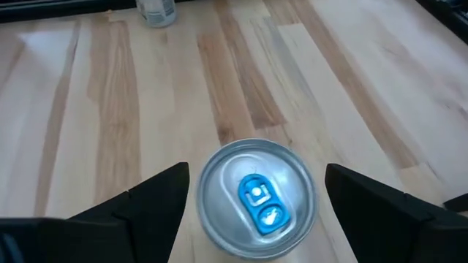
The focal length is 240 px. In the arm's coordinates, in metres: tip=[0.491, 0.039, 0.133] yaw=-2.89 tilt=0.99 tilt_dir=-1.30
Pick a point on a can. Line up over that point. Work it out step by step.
Can: pixel (156, 12)
Where the gripper would land: (252, 236)
Error right in the image: about -0.134 m
Error up in the image: about 0.302 m
Image right, in the arm's axes = (cos(yaw), sin(yaw)) = (cos(-2.89), sin(-2.89)) = (-0.969, -0.249)
Image up, in the arm's axes = (-sin(yaw), cos(yaw)) = (0.249, -0.969)
Move = error right * image right + error up * image up = -0.134 * (-0.969, -0.249) + 0.302 * (0.249, -0.969) = (0.205, -0.259) m
New position = tip + move = (0.491, 0.039) + (0.205, -0.259) = (0.696, -0.220) m
Length of the move = sqrt(0.205^2 + (-0.259)^2) = 0.330 m
Lined up before the move (within 0.02 m)? 0.330 >= 0.02, so no
